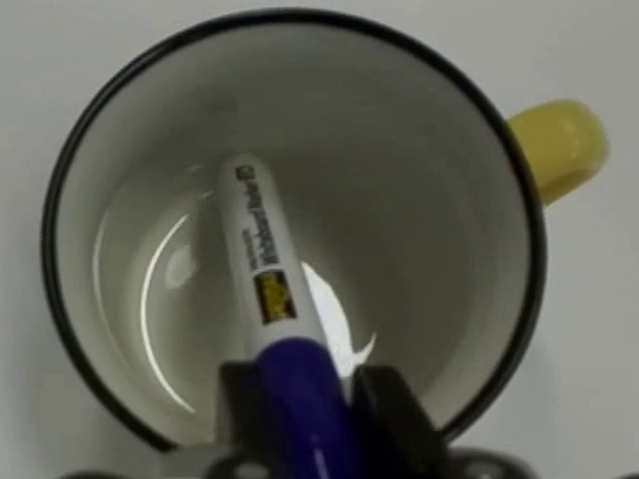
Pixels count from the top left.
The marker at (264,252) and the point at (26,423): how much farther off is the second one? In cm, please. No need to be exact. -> 6 cm
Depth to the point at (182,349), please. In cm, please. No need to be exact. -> 25 cm
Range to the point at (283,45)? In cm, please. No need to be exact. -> 21 cm
